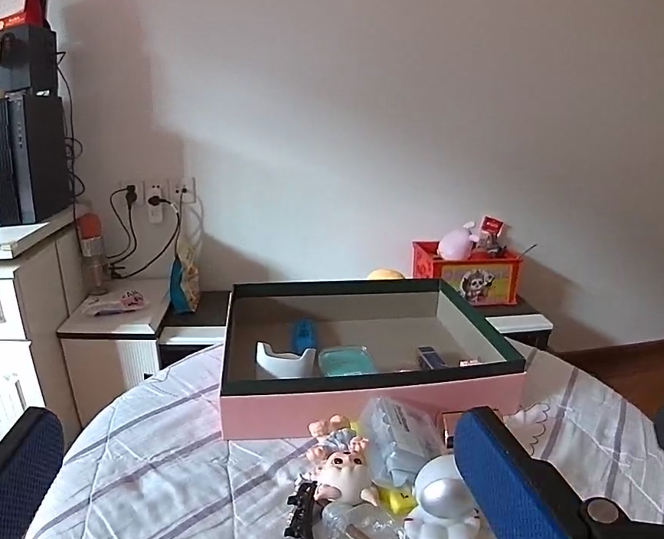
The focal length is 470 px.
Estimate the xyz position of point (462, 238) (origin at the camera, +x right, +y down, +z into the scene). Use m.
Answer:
(0.418, -0.097, 1.460)

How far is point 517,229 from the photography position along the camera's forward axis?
64.91 inches

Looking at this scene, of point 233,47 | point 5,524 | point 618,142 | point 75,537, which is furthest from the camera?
point 618,142

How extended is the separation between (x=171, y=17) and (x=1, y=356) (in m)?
1.141

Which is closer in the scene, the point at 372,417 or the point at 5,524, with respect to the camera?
the point at 5,524

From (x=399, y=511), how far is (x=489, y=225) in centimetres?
142.6

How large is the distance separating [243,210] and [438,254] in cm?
64.7

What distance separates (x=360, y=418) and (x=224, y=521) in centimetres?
14.1

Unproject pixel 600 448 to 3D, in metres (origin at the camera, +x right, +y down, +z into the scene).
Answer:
(0.252, 0.158, 0.358)

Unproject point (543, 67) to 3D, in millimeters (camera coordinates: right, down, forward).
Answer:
(803, -727, 1503)

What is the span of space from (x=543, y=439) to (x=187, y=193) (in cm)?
132.0

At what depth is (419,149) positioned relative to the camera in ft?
4.995

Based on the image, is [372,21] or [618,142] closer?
[372,21]

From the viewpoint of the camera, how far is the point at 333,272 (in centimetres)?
159.8

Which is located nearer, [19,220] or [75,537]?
[75,537]

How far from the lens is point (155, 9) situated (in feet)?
4.168

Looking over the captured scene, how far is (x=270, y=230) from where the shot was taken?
1526 mm

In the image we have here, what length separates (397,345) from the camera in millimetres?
554

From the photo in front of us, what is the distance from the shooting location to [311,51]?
1389 mm

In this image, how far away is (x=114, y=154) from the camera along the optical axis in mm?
1380

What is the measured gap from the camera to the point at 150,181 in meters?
1.425

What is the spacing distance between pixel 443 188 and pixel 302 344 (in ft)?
3.903

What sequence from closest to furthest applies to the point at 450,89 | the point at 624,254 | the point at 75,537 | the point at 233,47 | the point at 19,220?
the point at 75,537, the point at 19,220, the point at 233,47, the point at 450,89, the point at 624,254
